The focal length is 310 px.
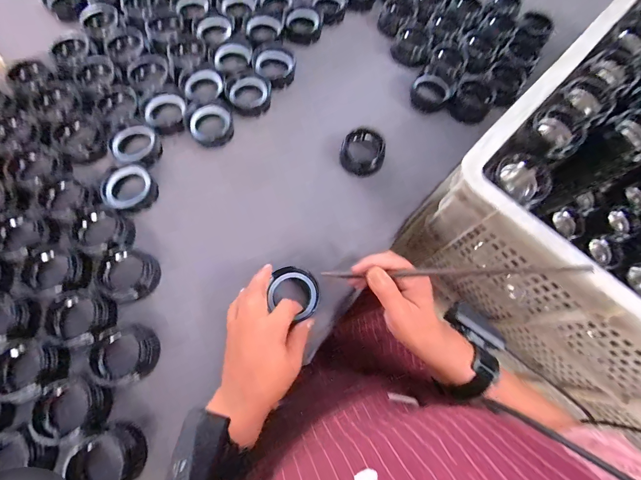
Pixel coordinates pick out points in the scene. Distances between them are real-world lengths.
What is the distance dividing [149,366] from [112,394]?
4.2 cm

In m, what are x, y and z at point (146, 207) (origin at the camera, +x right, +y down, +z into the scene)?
(-0.244, -0.046, 0.434)

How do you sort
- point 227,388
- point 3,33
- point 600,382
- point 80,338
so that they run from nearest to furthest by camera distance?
point 227,388, point 80,338, point 600,382, point 3,33

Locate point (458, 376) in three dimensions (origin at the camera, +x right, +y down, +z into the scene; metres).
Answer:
(0.146, 0.145, 0.327)

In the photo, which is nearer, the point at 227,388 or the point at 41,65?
the point at 227,388

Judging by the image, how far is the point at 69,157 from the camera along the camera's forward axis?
434mm

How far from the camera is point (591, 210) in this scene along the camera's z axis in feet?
1.857

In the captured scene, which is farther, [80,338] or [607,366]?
[607,366]

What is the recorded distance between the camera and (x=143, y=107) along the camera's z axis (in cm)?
45.7

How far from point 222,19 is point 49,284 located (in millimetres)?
480

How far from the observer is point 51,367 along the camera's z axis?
0.345 m

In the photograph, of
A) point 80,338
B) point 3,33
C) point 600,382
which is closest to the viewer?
point 80,338

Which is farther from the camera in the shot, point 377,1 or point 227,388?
point 377,1

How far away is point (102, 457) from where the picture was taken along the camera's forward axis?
0.315 metres

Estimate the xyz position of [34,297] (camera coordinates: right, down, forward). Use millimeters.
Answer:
(-340, 69, 369)

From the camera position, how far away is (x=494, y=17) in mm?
568

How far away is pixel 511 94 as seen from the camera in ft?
1.695

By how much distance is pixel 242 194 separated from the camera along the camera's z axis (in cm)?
49.1

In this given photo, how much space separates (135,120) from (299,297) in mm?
357

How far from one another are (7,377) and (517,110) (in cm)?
66.3

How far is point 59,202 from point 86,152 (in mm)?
83

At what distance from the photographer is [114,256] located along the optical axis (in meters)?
0.375

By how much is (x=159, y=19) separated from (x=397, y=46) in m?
0.410
